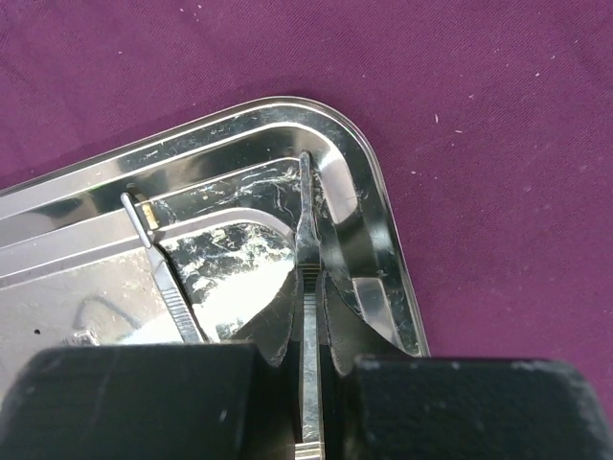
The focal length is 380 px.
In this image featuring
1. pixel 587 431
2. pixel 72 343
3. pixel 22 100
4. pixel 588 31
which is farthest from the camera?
pixel 72 343

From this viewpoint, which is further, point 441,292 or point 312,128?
point 441,292

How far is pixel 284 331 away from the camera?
87 millimetres

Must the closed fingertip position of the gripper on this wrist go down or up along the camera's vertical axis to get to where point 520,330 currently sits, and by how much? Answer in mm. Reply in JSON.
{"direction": "down", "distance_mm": 20}

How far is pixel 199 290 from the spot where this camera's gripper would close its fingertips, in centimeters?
5.0

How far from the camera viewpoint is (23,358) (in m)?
0.19

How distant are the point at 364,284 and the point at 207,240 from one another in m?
0.07

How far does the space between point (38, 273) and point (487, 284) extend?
19.3cm

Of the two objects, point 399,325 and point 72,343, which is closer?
point 399,325

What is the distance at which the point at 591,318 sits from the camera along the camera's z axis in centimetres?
14.6

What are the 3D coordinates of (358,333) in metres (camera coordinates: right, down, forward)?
(0.010, 0.022, 0.085)

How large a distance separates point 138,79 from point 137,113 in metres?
0.01

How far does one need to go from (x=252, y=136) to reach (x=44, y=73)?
0.08 m

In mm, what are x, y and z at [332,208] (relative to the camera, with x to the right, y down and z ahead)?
(7, -10, 136)

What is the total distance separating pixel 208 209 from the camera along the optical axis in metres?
0.15

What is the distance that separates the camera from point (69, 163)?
148mm

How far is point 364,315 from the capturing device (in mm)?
152

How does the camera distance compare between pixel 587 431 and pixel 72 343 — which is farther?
pixel 72 343

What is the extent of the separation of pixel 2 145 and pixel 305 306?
0.14 metres

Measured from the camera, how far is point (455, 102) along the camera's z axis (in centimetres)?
12.4

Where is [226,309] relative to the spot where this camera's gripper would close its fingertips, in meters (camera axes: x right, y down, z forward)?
(-0.037, 0.014, 0.014)

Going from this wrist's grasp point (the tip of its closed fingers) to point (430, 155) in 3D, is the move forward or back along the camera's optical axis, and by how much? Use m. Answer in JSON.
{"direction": "back", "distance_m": 0.018}

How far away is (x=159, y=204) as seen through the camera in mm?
149

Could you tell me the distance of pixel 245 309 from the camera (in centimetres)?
16.2

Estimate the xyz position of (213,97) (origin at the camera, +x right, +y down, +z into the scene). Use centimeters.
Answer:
(-3.6, -4.9, 13.3)

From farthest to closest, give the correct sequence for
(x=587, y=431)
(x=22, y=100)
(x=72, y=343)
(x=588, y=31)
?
(x=72, y=343) → (x=22, y=100) → (x=588, y=31) → (x=587, y=431)

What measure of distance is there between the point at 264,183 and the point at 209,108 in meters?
0.03
